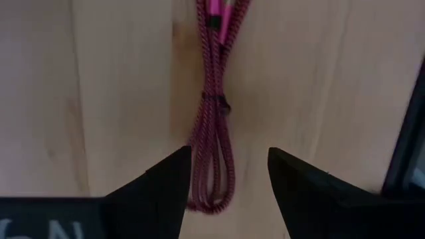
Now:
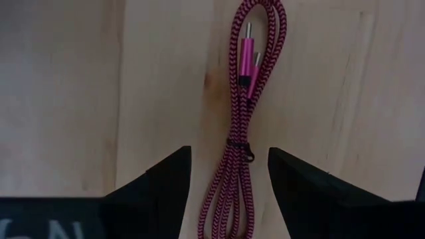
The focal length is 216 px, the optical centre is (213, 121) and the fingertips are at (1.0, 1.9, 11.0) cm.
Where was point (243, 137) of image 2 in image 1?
[218, 87]
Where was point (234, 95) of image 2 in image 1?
[204, 40]
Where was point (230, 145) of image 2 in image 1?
[205, 98]
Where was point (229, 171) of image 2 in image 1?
[205, 126]
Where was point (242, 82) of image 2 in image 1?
[212, 23]
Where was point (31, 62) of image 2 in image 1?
out of view
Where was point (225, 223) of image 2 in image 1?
[205, 182]
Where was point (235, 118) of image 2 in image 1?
[208, 66]
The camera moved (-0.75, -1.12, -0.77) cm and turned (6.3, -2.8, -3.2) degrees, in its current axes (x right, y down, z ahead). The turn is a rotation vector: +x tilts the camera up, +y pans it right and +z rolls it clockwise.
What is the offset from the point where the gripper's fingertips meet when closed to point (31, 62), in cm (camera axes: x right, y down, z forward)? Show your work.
In image 1: out of view, so can't triangulate
Depth by eye ≈ 11.8 cm
Right of the camera ≈ -10.1 cm
Down from the camera ≈ -3.3 cm
Offset = (right, down, depth) - fingertips = (-10.1, -3.3, 11.8) - (1.0, 1.9, 11.0) = (-11.1, -5.2, 0.8) cm
Is that point where the fingertips would close? no
